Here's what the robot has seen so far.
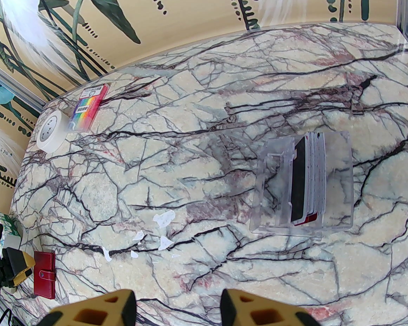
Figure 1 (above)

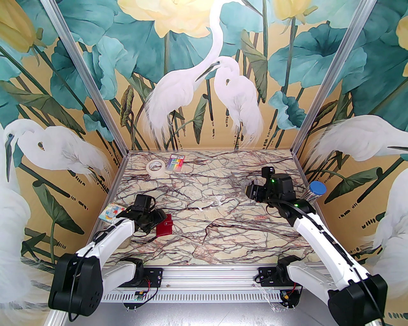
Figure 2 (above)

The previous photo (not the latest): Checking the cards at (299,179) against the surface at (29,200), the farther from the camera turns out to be the surface at (29,200).
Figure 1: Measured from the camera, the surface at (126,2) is 39.2 centimetres away.
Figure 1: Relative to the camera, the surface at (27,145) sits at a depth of 68.6 centimetres.
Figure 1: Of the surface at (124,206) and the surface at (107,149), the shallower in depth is the surface at (124,206).
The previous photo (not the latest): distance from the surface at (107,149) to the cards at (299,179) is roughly 36.1 centimetres
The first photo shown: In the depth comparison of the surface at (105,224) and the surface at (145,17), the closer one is the surface at (105,224).
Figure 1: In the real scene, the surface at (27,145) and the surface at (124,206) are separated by 62.6 centimetres, point to point.
